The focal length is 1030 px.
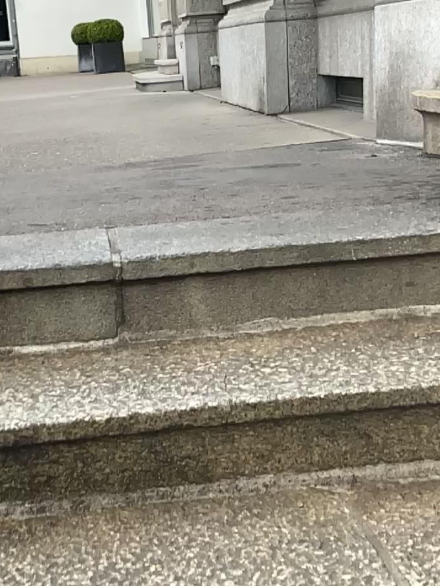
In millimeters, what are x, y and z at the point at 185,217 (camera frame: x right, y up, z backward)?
(-74, 162, -2209)

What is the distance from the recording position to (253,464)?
1.68m

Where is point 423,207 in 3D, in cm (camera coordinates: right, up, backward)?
(41, 17, -214)

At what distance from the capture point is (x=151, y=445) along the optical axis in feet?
5.47

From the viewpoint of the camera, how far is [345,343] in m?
1.88

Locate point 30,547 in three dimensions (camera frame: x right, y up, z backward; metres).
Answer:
(-0.28, -0.38, -1.52)

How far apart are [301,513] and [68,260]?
642mm

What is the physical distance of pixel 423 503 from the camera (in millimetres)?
1620

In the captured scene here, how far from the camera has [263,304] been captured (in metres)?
1.98

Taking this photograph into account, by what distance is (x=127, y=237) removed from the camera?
79.9 inches

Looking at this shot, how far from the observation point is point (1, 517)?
161 centimetres

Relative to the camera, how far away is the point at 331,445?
1.69 metres

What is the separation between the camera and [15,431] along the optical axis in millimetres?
1619
